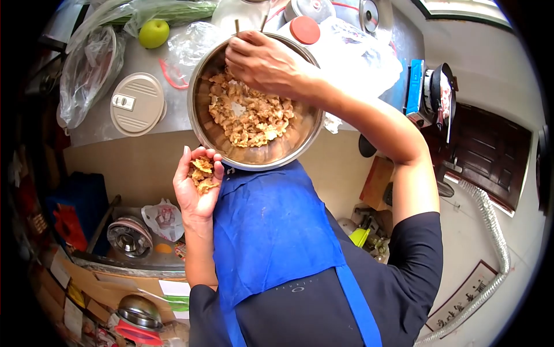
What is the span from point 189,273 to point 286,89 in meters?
0.449

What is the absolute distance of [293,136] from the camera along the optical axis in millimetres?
544

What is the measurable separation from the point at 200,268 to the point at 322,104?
0.415m

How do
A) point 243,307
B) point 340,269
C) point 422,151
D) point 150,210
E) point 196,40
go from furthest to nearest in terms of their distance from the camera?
point 150,210 > point 196,40 > point 422,151 > point 340,269 > point 243,307

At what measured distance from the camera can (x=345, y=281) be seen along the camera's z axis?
19.5 centimetres

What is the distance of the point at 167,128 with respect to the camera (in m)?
0.428

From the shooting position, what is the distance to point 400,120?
24.4cm

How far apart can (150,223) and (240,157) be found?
0.859 m

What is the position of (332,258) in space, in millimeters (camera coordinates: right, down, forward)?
(79, 128, 230)

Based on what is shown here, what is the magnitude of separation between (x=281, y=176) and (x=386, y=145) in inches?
9.73

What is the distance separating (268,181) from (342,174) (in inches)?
65.21

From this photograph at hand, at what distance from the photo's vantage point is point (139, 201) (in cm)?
102.9

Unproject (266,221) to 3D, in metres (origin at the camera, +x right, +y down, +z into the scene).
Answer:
(-0.020, 0.086, 0.291)

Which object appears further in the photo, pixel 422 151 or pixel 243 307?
pixel 422 151

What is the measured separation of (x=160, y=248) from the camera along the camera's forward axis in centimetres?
108.0

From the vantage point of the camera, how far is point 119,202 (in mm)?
980

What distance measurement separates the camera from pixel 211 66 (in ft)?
1.212

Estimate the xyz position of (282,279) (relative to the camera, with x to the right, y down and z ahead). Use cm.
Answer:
(0.5, 15.2, 21.6)

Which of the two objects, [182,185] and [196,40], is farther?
[196,40]

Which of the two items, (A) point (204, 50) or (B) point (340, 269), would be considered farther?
(A) point (204, 50)

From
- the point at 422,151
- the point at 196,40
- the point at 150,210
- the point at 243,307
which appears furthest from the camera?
the point at 150,210

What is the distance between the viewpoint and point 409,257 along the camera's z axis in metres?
0.191

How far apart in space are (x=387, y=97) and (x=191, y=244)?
0.950 m
